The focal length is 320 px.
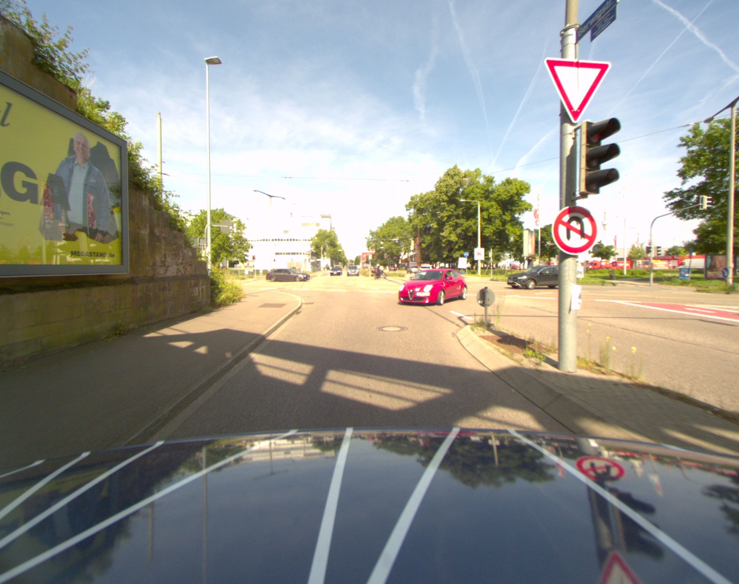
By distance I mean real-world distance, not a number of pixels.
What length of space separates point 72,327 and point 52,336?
40cm

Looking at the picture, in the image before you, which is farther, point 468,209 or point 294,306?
point 468,209

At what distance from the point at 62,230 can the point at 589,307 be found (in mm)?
15876

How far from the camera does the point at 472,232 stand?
61467mm

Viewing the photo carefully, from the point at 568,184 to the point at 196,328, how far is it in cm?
4330

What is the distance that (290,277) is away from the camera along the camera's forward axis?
106 ft

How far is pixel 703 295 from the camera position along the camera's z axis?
1731cm

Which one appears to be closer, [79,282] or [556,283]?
[79,282]

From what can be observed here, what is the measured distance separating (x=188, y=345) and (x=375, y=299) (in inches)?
390

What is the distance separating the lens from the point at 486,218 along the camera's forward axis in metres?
60.8

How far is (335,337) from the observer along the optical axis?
25.1ft

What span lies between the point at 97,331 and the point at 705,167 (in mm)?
36059

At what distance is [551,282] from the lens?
20.9m

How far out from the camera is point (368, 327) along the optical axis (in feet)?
28.9

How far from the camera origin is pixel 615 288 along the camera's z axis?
23.3 meters

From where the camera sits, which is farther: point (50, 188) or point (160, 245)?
point (160, 245)

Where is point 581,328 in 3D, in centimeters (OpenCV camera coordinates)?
(555, 92, 879)

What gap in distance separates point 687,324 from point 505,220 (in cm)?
5363

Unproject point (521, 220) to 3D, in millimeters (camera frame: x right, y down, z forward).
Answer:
(29065, -13797, 61724)

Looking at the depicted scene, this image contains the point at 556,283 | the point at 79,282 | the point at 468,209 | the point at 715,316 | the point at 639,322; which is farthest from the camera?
the point at 468,209

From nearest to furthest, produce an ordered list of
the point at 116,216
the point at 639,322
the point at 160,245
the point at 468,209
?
1. the point at 116,216
2. the point at 160,245
3. the point at 639,322
4. the point at 468,209

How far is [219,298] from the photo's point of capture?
11.2m

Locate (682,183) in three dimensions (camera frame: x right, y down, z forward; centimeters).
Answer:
(2500, -879, 2640)
